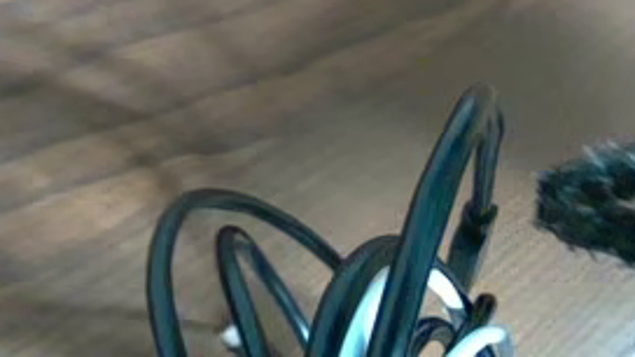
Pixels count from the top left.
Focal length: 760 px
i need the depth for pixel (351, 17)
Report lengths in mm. 310
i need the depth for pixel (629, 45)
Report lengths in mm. 401
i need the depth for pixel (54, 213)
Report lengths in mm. 231
